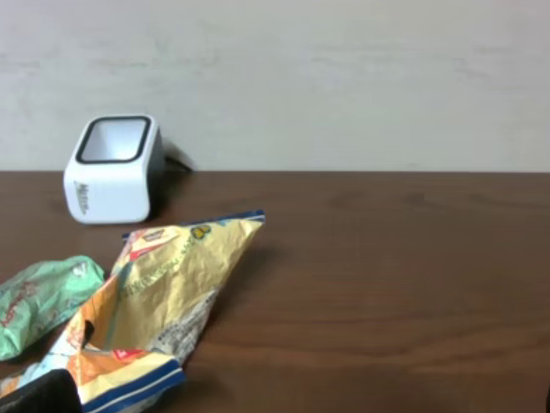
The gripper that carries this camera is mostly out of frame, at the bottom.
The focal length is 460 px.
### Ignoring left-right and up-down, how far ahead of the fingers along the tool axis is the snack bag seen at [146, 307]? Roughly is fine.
~8 in

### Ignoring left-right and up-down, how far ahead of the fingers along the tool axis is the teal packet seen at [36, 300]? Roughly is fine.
~9 in

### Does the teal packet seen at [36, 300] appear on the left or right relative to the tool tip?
Left

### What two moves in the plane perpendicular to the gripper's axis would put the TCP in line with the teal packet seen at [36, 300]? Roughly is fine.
8 in to the left, 4 in down

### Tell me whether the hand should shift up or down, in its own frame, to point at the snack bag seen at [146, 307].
Down

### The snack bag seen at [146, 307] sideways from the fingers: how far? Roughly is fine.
5 in to the left

